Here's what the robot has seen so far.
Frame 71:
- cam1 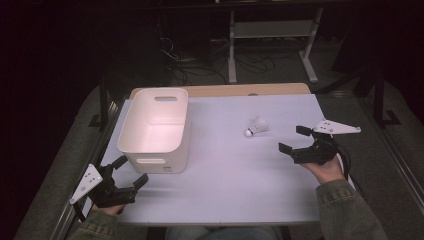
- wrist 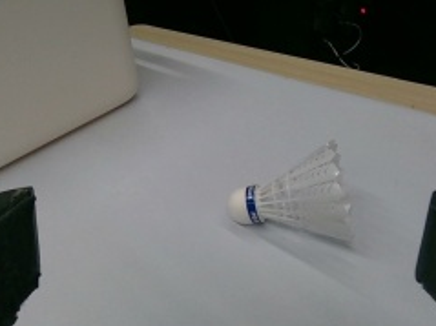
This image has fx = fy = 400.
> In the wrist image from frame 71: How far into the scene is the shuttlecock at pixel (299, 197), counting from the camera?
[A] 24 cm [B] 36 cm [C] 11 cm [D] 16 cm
A
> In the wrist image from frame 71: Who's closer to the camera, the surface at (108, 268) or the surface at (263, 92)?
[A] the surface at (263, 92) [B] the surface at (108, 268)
B
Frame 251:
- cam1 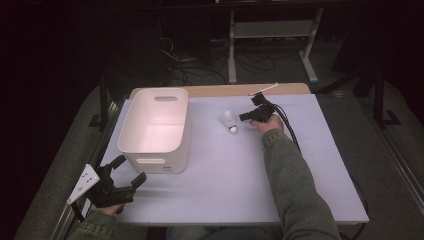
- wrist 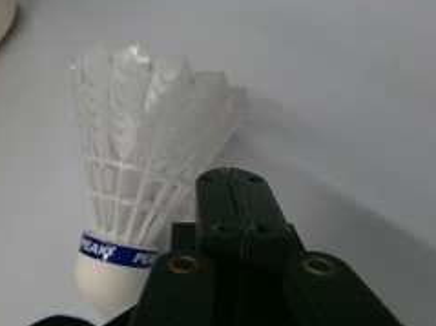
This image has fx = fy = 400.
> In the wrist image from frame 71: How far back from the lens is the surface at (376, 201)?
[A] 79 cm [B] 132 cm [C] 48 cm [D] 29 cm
D
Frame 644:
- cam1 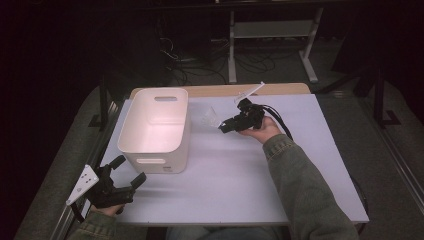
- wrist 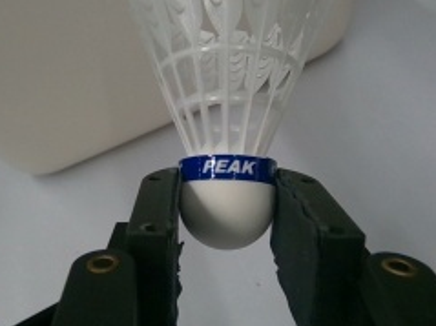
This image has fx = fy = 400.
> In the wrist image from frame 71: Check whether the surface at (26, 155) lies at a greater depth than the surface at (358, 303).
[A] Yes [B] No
A
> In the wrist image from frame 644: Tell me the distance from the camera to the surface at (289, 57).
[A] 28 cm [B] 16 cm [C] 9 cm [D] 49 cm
C
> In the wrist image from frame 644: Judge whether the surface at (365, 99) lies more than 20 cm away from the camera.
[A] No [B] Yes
B
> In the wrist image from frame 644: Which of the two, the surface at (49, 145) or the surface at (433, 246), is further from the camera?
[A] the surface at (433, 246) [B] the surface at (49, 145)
B
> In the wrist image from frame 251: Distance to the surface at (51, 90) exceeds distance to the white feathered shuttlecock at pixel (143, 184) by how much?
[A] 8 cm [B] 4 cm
A
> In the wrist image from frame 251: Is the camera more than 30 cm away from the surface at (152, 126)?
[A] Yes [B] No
B
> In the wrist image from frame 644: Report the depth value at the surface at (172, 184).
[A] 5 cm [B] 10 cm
B
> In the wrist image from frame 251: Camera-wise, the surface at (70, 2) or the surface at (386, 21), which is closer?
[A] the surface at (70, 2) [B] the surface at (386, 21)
B
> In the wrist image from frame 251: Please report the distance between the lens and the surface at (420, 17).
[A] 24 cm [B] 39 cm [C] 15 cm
C
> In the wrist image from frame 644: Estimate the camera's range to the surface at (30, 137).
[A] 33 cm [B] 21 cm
B
